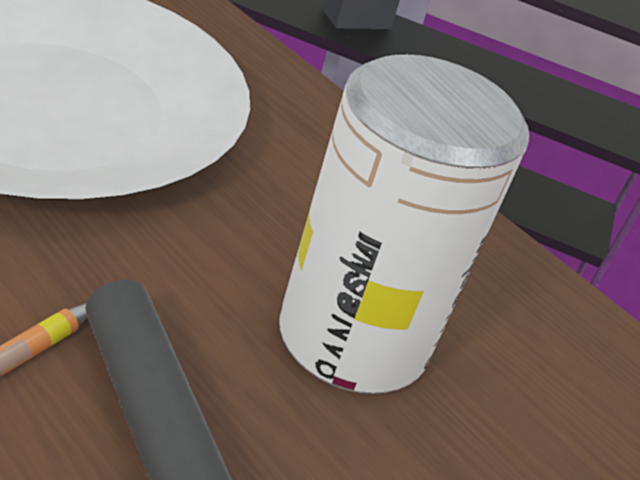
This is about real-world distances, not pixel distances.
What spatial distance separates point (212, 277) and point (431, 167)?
14.1cm

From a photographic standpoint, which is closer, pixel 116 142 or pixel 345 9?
pixel 116 142

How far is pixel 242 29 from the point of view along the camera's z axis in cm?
57.7

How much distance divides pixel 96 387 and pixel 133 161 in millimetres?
135

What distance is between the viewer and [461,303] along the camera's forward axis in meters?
0.423

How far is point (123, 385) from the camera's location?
318 mm

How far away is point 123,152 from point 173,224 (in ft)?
0.172

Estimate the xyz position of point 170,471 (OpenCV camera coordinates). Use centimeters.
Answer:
(-4.8, 7.4, 29.2)

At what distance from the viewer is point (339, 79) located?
1.661 metres

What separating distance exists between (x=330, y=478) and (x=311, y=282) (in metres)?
0.072

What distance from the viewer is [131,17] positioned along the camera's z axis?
0.521 meters

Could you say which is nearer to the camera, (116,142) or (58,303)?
(58,303)

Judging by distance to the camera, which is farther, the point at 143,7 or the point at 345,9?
the point at 345,9

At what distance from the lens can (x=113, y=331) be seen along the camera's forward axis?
1.088 feet

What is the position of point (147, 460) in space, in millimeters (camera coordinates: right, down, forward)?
(-57, 73, 301)

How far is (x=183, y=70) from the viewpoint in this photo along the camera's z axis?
1.638 feet

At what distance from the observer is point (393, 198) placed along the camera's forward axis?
0.302 meters
